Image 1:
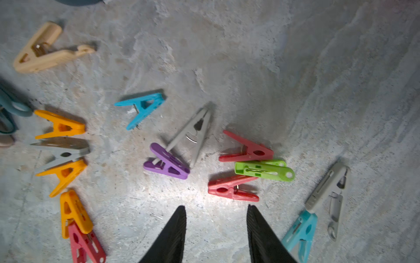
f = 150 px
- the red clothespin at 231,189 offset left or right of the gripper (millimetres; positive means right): 21
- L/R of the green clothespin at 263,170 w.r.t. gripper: right
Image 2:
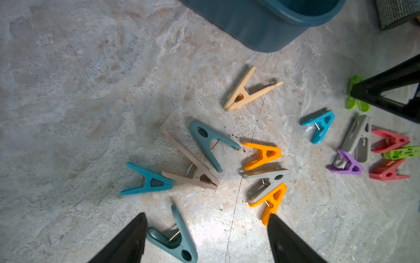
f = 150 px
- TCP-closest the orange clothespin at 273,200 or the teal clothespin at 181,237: teal clothespin
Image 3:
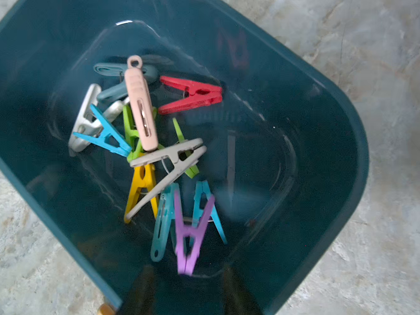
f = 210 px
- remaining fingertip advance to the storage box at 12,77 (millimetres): 125
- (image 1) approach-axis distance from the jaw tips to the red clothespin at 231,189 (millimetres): 51
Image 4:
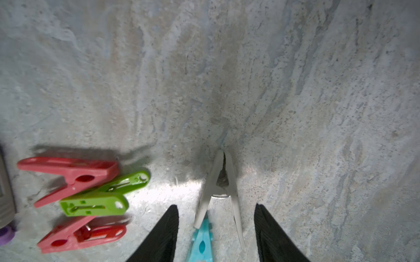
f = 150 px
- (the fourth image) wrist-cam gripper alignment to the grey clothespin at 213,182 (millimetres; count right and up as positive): 0, 3
